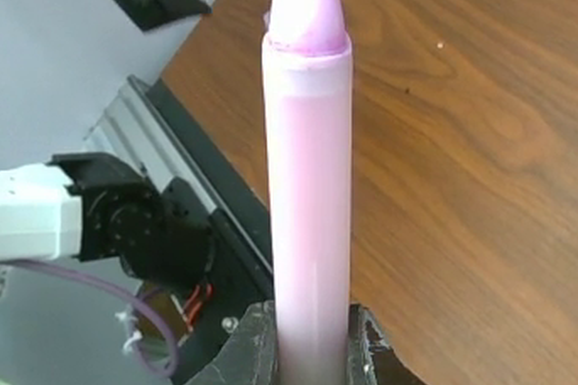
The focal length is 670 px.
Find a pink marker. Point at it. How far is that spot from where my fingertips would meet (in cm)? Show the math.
Where the fingertips would meet: at (314, 320), depth ≈ 14.9 cm
Pink marker: at (305, 44), depth ≈ 9.9 cm
Forward = object depth - fingertip depth = 9.9 - 14.9 = -5.0 cm
Right of the fingertips ≈ -0.1 cm
Down from the fingertips ≈ -4.7 cm
Total distance = √(forward² + right² + down²) = √((-5.0)² + (-0.1)² + (-4.7)²) = 6.9 cm
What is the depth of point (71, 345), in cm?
68.2
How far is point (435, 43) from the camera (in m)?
0.52
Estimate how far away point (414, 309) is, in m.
0.46
